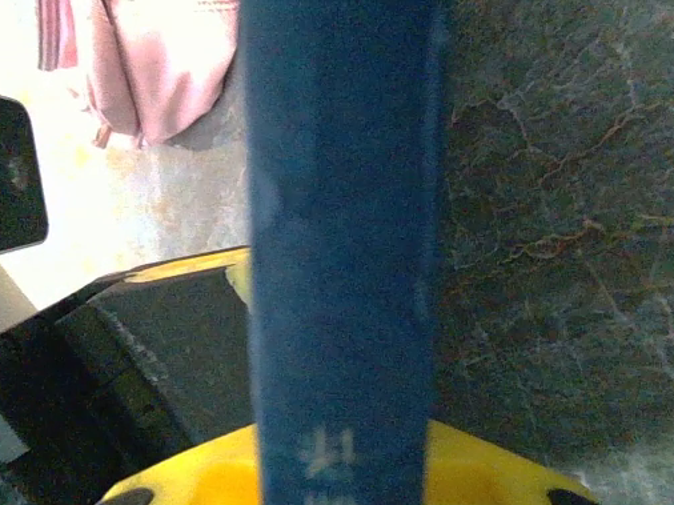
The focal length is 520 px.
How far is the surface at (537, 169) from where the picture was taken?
10.7 centimeters

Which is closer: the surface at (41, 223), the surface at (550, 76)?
the surface at (550, 76)

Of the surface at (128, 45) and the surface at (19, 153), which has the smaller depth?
the surface at (19, 153)

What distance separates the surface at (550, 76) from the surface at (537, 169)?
1.9 centimeters

